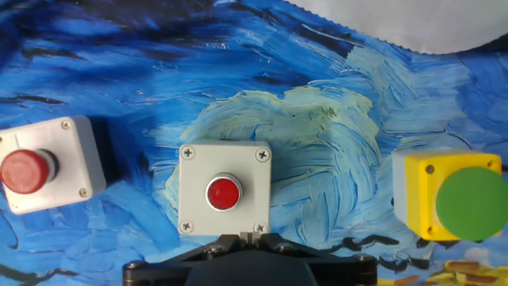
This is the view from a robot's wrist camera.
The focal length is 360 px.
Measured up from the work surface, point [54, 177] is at 7.0 centimetres.
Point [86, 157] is 6.0 centimetres above the work surface.
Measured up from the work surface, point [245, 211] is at 8.2 centimetres.
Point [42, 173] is 9.1 centimetres above the work surface.
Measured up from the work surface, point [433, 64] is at 0.0 centimetres.
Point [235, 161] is 8.1 centimetres above the work surface.
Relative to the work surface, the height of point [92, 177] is 5.9 centimetres.
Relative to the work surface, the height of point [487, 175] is 8.3 centimetres.
